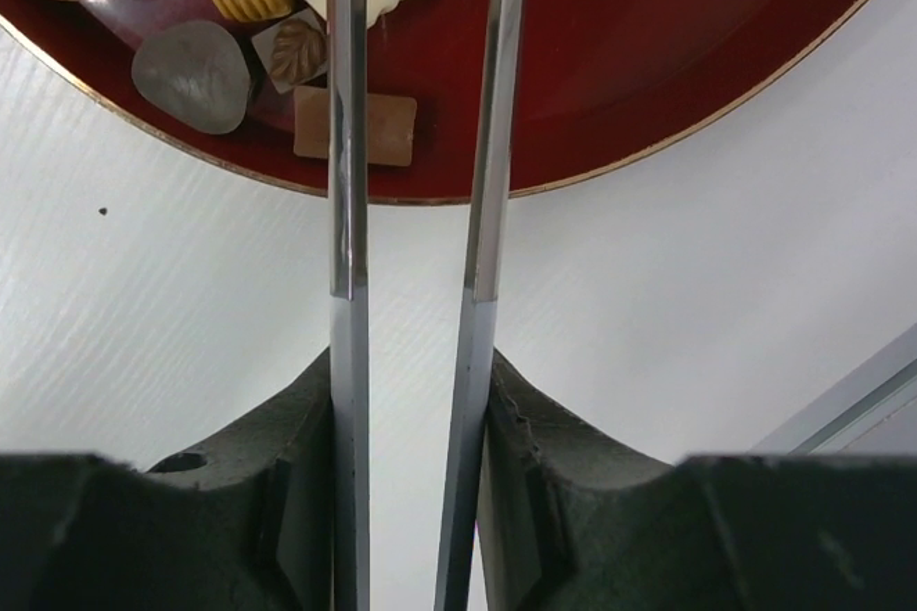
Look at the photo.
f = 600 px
The left-right offset of the red plate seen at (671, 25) with respect to the end effector is 8.0cm to the right.
Moving straight along its axis, the tool tip reaches the level of the red plate after 9.5cm.
